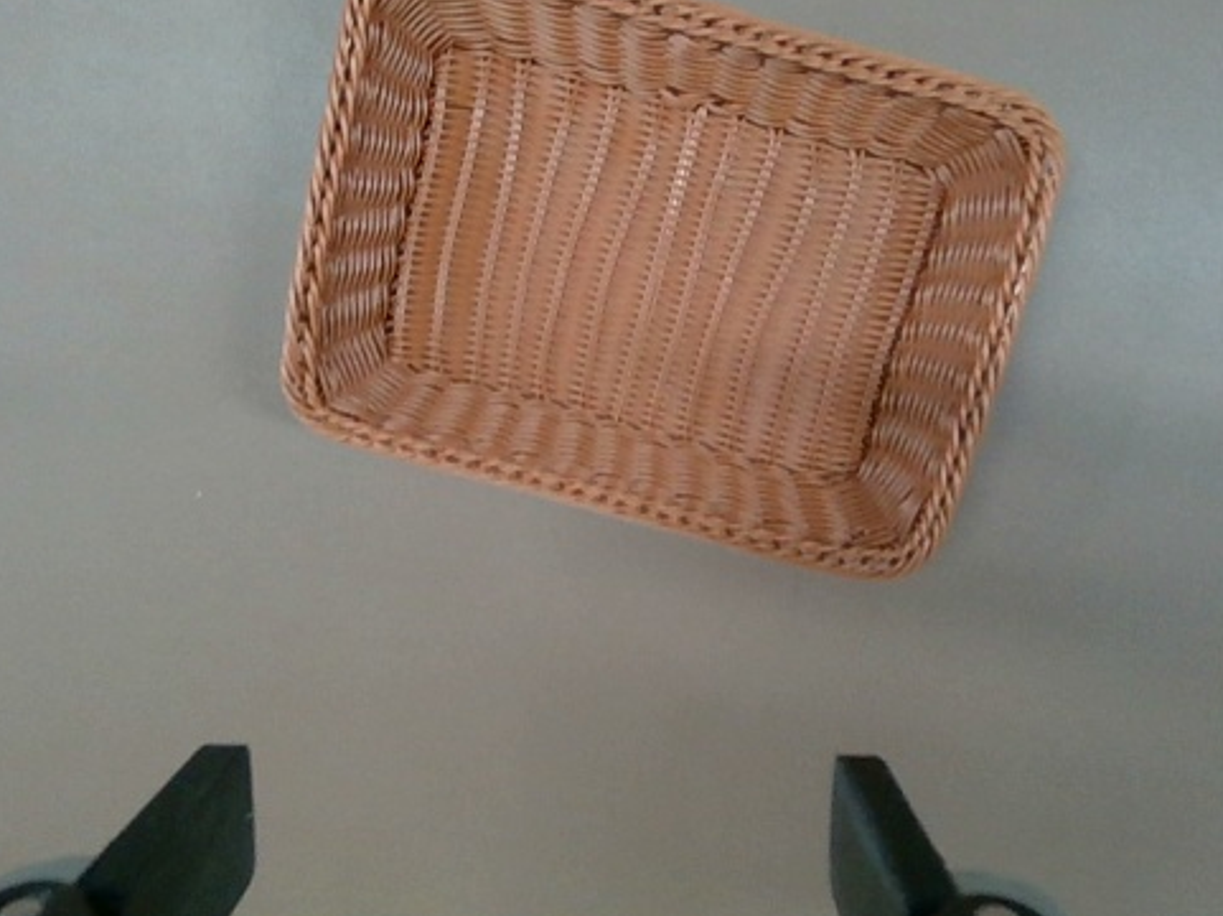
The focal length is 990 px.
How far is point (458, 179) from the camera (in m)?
0.525
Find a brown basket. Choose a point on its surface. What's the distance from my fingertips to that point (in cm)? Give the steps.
Where the fingertips would meet: at (543, 808), depth ≈ 16.4 cm
Brown basket: at (675, 260), depth ≈ 53.1 cm
Ahead = object depth - fingertip depth = 53.1 - 16.4 = 36.7 cm
Right of the fingertips ≈ 4.8 cm
Down from the fingertips ≈ -15.6 cm
Distance = √(ahead² + right² + down²) = √(36.7² + 4.8² + (-15.6)²) = 40.2 cm
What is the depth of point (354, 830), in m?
0.608
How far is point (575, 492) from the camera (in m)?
0.501
